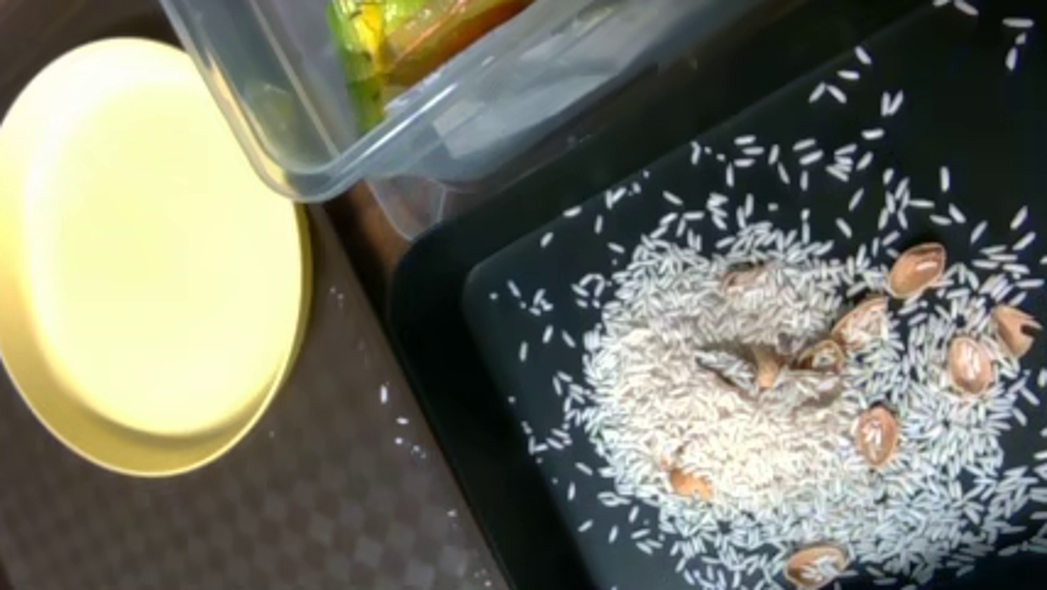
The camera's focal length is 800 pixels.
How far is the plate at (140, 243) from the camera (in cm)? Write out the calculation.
Physical size ≈ 18.2 cm
Edges: (15, 101), (248, 428)
Size in the image = √((248 - 15)² + (428 - 101)²) = 402 px
Depth = focal length × physical size / size in the image = 800 × 18.2 / 402 = 36.2 cm
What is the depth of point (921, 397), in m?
0.247
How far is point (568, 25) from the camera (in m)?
0.221
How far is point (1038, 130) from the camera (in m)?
0.225
